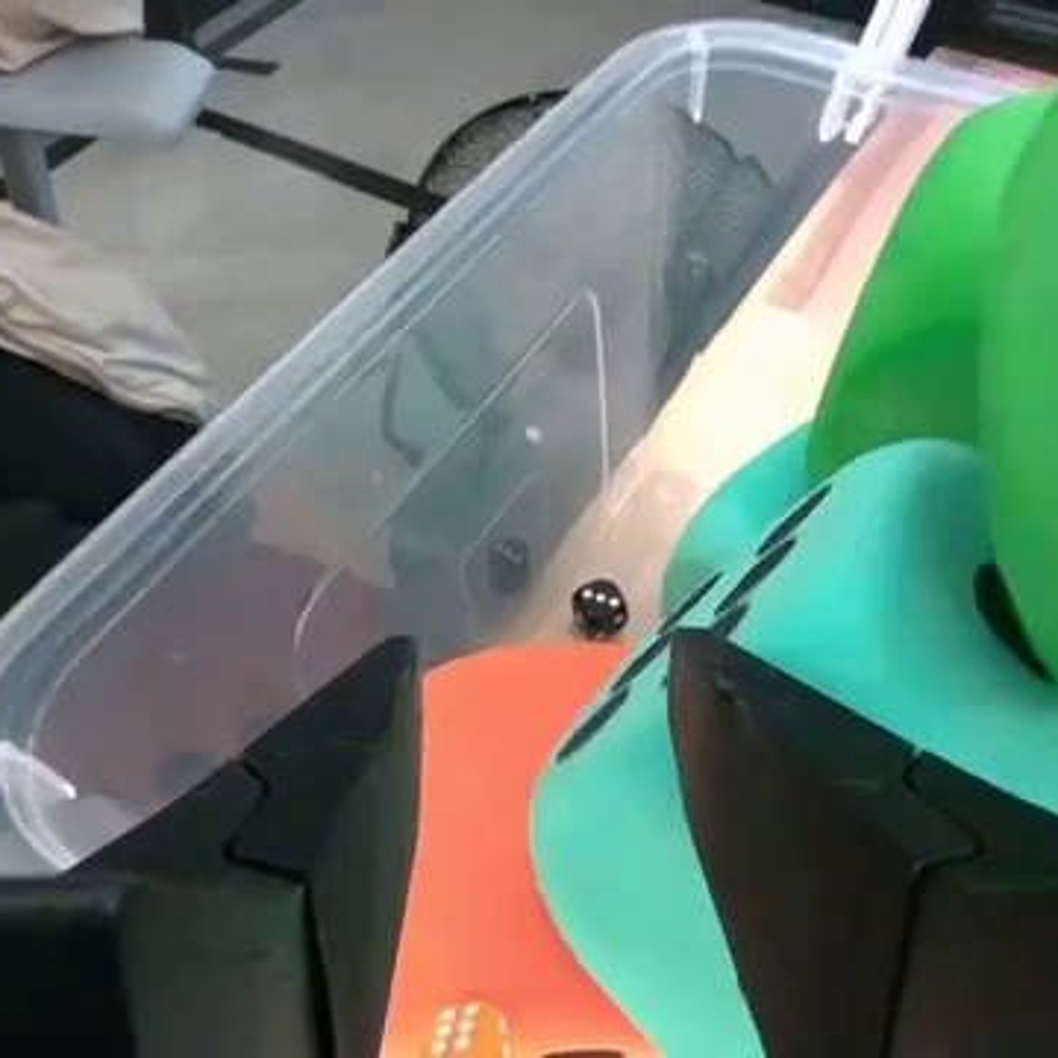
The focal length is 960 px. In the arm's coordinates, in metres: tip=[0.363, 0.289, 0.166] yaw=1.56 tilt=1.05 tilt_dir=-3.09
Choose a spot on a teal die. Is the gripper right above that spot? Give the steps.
Teal die: pixel (877, 603)
Going straight down, the gripper lands at: (570, 771)
Error right in the image ≈ 0.037 m
Error up in the image ≈ 0.009 m
Image right, in the arm's axes = (cos(yaw), sin(yaw)) = (cos(1.56), sin(1.56)) = (0.011, 1.000)
Image up, in the arm's axes = (-sin(yaw), cos(yaw)) = (-1.000, 0.011)
Move = error right * image right + error up * image up = 0.037 * (0.011, 1.000) + 0.009 * (-1.000, 0.011) = (-0.009, 0.037) m
Target = tip + move = (0.363, 0.289) + (-0.009, 0.037) = (0.354, 0.326) m
Length of the move = sqrt((-0.009)^2 + 0.037^2) = 0.038 m
Lined up (within 0.02 m)? 0.038 >= 0.02, so no
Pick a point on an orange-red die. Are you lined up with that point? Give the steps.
Orange-red die: pixel (495, 853)
Going straight down, the gripper lands at: (570, 771)
Error right in the image ≈ -0.016 m
Error up in the image ≈ 0.017 m (measured in the arm's xy plane; from this camera angle, the point appears below the landing spot)
Image right, in the arm's axes = (cos(yaw), sin(yaw)) = (cos(1.56), sin(1.56)) = (0.011, 1.000)
Image up, in the arm's axes = (-sin(yaw), cos(yaw)) = (-1.000, 0.011)
Move = error right * image right + error up * image up = -0.016 * (0.011, 1.000) + 0.017 * (-1.000, 0.011) = (-0.017, -0.016) m
Target = tip + move = (0.363, 0.289) + (-0.017, -0.016) = (0.346, 0.273) m
Length of the move = sqrt((-0.017)^2 + (-0.016)^2) = 0.023 m
Lined up (within 0.02 m)? 0.023 >= 0.02, so no
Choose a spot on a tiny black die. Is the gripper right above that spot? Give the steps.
Tiny black die: pixel (592, 609)
Going straight down, the gripper lands at: (570, 771)
Error right in the image ≈ 0.010 m
Error up in the image ≈ 0.113 m
Image right, in the arm's axes = (cos(yaw), sin(yaw)) = (cos(1.56), sin(1.56)) = (0.011, 1.000)
Image up, in the arm's axes = (-sin(yaw), cos(yaw)) = (-1.000, 0.011)
Move = error right * image right + error up * image up = 0.010 * (0.011, 1.000) + 0.113 * (-1.000, 0.011) = (-0.113, 0.011) m
Target = tip + move = (0.363, 0.289) + (-0.113, 0.011) = (0.250, 0.300) m
Length of the move = sqrt((-0.113)^2 + 0.011^2) = 0.114 m
Lined up (within 0.02 m)? 0.114 >= 0.02, so no
